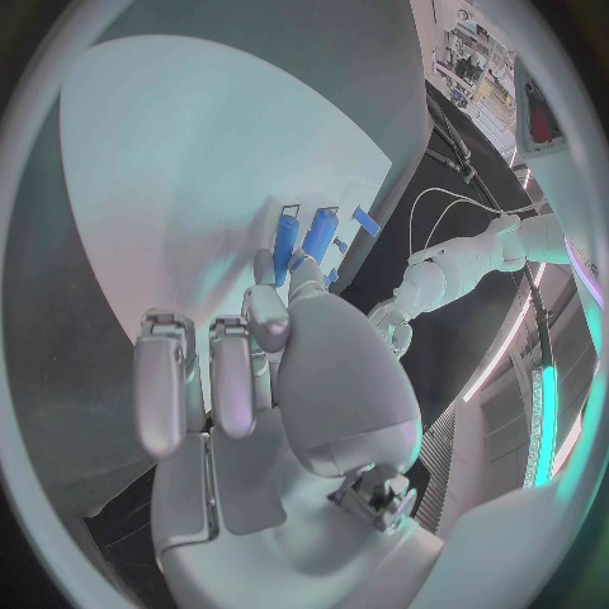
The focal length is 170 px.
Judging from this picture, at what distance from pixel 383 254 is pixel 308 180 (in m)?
0.651

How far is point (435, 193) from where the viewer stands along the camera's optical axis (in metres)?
0.479

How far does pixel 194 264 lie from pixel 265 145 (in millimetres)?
73

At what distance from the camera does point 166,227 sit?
0.068 meters

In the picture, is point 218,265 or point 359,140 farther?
point 359,140

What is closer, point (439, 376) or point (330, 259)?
point (330, 259)

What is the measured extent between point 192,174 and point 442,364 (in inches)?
46.80

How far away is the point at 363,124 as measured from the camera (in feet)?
0.423

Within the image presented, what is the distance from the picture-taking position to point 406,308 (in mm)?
339

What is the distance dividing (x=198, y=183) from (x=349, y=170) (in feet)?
0.525

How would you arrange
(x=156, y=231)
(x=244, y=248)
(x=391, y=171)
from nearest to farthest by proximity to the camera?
1. (x=156, y=231)
2. (x=244, y=248)
3. (x=391, y=171)

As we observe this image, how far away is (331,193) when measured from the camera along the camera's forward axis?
6.56 inches

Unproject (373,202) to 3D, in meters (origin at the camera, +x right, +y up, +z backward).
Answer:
(0.152, 0.163, -0.301)

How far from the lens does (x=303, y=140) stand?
0.099 metres

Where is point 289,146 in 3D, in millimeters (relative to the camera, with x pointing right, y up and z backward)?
(-5, 83, -95)

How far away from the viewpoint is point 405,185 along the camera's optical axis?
47.6cm

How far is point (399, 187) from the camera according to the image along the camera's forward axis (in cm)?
41.0

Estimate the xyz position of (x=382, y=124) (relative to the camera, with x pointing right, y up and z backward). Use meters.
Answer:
(0.104, 0.177, -0.151)

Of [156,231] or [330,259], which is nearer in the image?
[156,231]

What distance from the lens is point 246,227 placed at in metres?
0.113

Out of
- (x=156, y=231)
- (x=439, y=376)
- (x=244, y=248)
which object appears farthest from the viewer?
(x=439, y=376)

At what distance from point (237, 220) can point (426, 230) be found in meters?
0.727

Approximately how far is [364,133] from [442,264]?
0.300 metres
